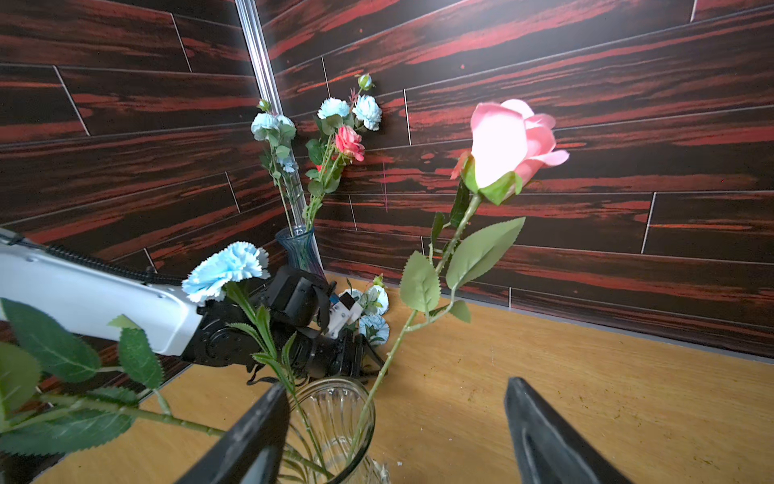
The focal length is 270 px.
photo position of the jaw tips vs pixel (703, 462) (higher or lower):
higher
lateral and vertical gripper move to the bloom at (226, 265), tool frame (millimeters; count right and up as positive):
-145, -35
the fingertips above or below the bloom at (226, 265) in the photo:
below
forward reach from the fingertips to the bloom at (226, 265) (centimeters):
13.7
